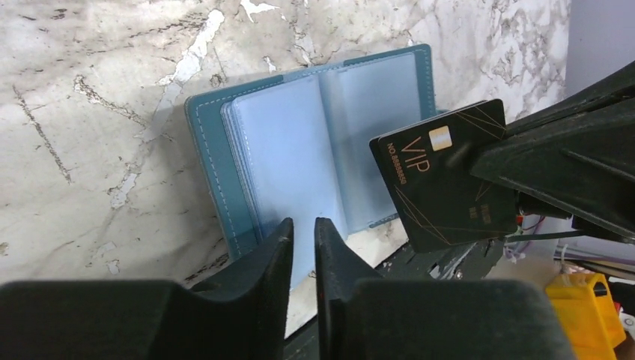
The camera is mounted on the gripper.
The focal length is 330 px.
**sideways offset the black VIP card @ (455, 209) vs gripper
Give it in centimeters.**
8 right

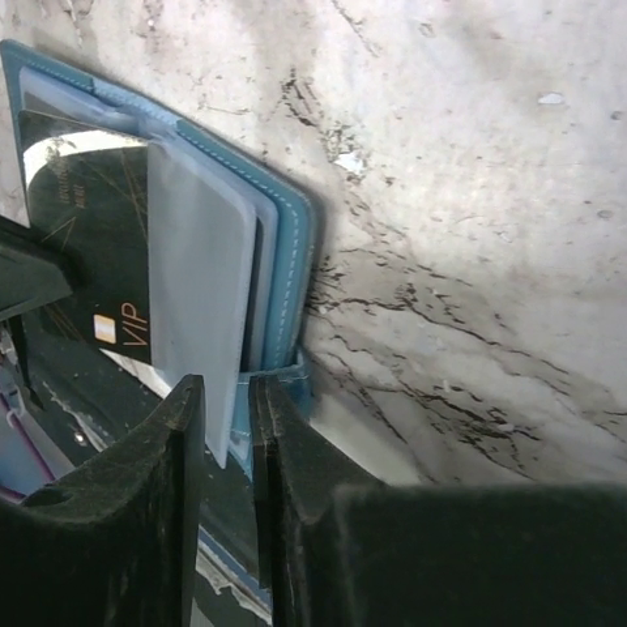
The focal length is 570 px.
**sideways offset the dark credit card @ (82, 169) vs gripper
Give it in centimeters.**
5 left

